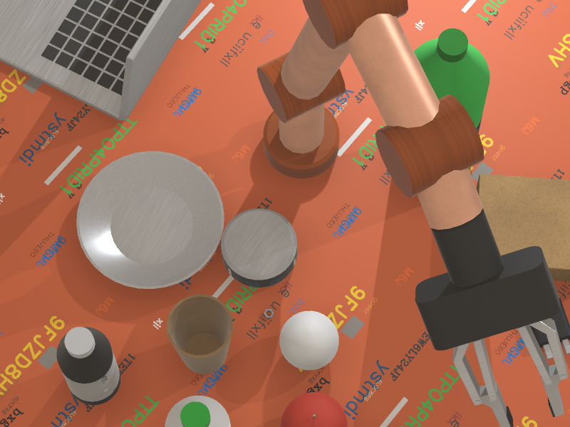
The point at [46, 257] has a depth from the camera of 2.05m.
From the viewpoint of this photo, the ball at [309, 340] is 1.95m away.
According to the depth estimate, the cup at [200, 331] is 2.01m from the camera.
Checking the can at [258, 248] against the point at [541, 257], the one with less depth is the point at [541, 257].
